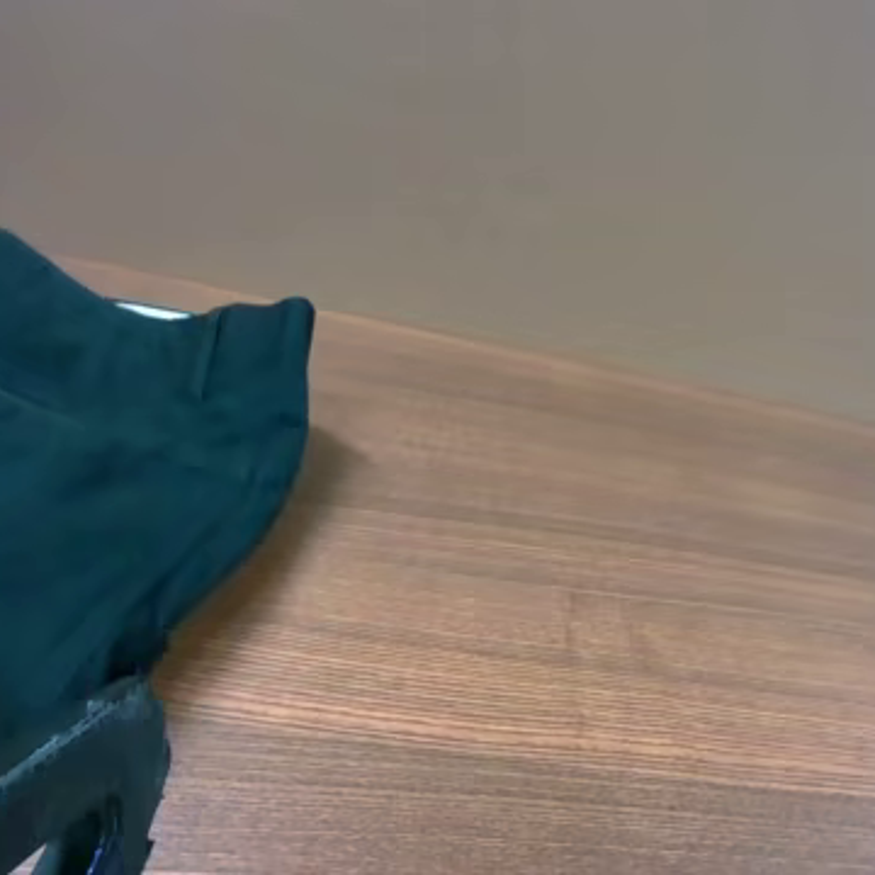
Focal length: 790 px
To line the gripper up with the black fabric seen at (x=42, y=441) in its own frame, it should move 21.2 centimetres left and 7.2 centimetres down.
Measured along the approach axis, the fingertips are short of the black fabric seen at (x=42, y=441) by 22.0 centimetres.
